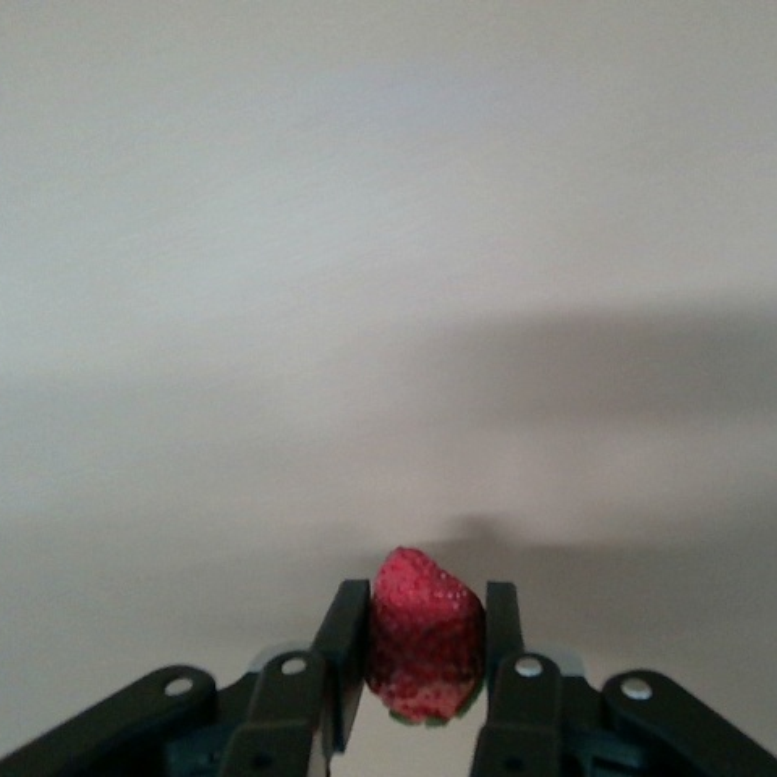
The strawberry is approximately 1.0 inches in width.
